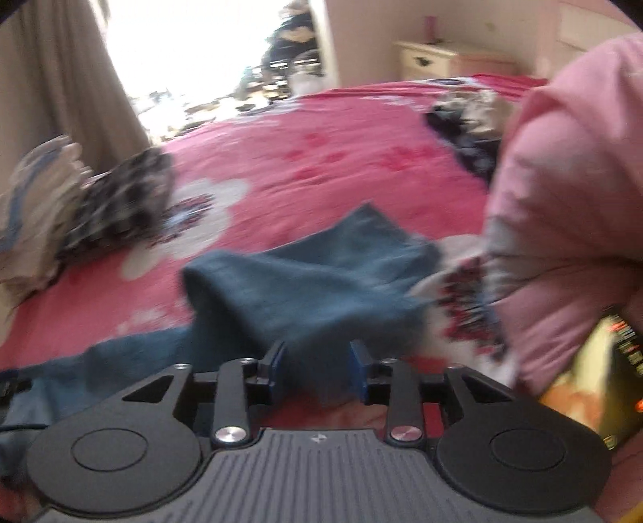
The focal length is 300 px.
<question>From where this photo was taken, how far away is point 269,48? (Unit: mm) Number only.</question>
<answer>1672</answer>
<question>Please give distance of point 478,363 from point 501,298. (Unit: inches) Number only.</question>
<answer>2.3</answer>
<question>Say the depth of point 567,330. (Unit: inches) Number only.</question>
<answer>5.9</answer>
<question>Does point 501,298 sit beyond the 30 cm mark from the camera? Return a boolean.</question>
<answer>false</answer>
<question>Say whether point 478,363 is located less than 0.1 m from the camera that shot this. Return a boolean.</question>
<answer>false</answer>
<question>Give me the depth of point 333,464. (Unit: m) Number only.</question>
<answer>0.048</answer>
